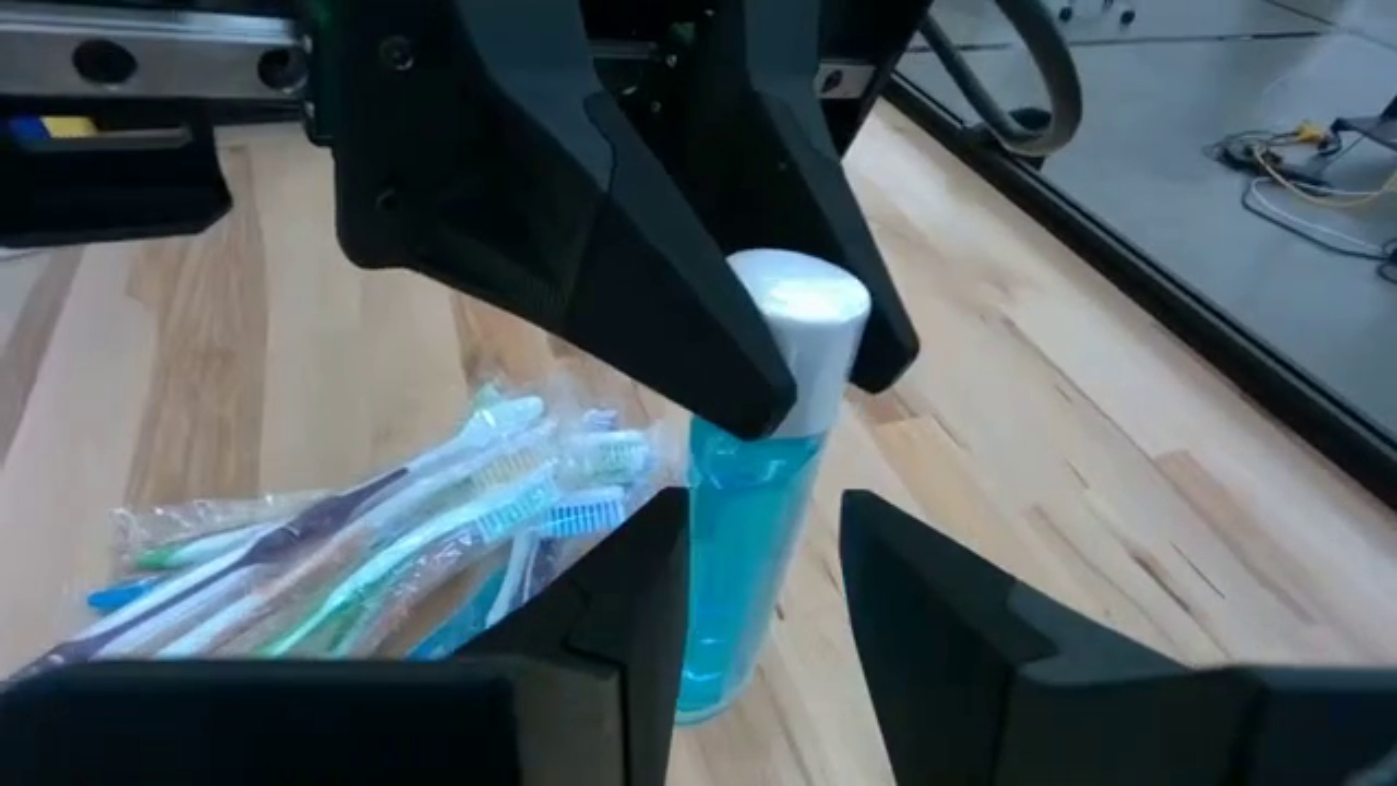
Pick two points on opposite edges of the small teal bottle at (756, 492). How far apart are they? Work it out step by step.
Physical size ≈ 2.0 cm
Edge pixels: (688, 476), (807, 504)
Apparent size = sqrt((807 - 688)^2 + (504 - 476)^2) = 122 px
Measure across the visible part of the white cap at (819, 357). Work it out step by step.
Physical size ≈ 2.6 cm
Edge pixels: (792, 252), (835, 419)
Apparent size = sqrt((835 - 792)^2 + (419 - 252)^2) = 172 px
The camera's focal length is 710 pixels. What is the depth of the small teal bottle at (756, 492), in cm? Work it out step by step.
Distance = focal length * physical size / apparent size = 710 * 2.0 / 122 = 11.6 cm
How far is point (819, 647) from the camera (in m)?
0.261
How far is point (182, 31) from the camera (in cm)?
9.6
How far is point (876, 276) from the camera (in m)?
0.110
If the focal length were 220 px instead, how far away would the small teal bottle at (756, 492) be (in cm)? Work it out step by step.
Distance = focal length * physical size / apparent size = 220 * 2.0 / 122 = 3.6 cm
